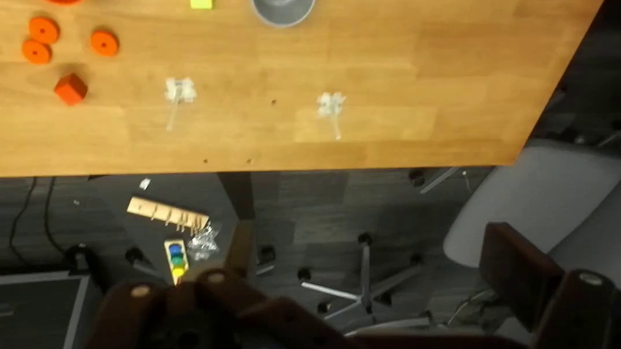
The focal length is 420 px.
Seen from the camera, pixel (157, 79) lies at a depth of 0.66 metres.
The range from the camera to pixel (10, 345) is 1.62 metres.
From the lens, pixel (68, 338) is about 1.66 metres away.
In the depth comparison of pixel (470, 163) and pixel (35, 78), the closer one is pixel (35, 78).
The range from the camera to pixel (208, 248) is 1.27 metres.
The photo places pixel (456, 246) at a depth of 1.41 metres.
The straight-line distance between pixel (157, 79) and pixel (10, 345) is 1.60 metres.
